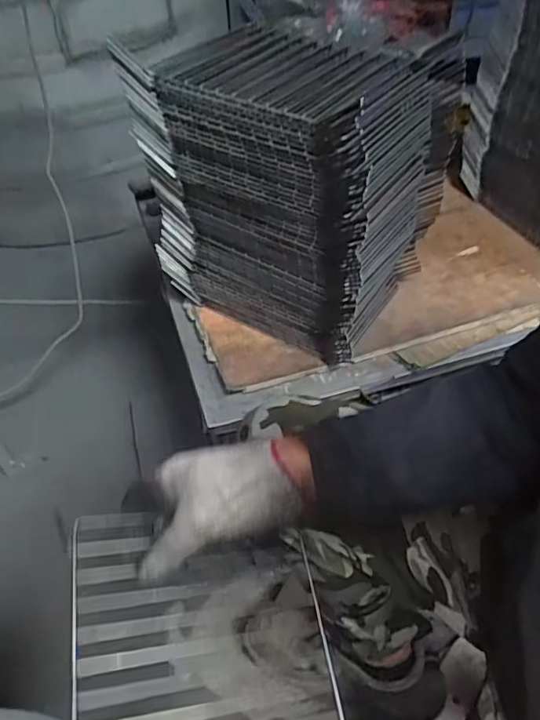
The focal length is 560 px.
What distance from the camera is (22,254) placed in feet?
5.438

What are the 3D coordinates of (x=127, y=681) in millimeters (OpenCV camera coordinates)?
(-99, 224, 388)

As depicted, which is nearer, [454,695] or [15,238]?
[454,695]

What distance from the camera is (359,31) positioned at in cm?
201.3

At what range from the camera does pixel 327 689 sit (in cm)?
41.6

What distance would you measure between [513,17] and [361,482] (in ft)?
2.604

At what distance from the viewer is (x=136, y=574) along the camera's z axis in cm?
43.0

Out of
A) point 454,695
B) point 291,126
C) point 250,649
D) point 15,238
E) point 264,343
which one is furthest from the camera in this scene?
point 15,238

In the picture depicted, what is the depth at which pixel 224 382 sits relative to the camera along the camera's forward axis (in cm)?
72.1

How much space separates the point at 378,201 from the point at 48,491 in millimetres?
967

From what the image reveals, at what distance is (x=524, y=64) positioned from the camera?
84.9cm

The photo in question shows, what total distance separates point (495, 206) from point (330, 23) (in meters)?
1.373

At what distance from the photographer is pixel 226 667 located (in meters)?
0.407

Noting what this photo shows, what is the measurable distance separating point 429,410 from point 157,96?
1.379ft

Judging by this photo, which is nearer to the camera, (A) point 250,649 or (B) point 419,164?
(A) point 250,649

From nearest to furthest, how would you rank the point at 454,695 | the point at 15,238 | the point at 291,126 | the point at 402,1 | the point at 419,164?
the point at 291,126, the point at 419,164, the point at 454,695, the point at 15,238, the point at 402,1

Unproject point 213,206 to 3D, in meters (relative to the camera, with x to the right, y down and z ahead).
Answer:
(-0.067, -0.181, 0.658)

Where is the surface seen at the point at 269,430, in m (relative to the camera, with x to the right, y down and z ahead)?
(0.000, 0.077, 0.602)

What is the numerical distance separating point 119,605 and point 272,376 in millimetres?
366

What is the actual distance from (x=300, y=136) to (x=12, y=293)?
1.458 meters

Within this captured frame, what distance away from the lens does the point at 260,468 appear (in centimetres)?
41.6

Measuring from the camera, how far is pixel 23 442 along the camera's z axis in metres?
1.158

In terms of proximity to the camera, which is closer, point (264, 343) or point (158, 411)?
point (264, 343)
